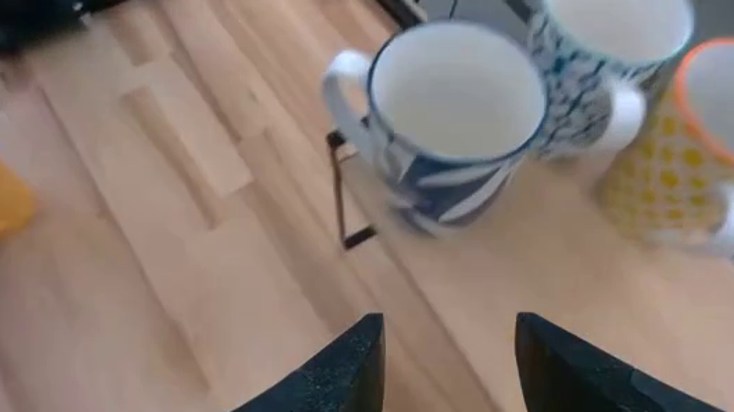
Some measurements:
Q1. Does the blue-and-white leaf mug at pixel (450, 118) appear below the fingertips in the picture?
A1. no

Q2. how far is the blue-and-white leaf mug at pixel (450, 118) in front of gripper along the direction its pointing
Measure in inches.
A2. 5.4 in

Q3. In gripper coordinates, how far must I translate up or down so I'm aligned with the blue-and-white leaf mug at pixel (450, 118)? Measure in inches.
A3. 1.5 in up

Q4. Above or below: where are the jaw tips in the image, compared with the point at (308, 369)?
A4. above

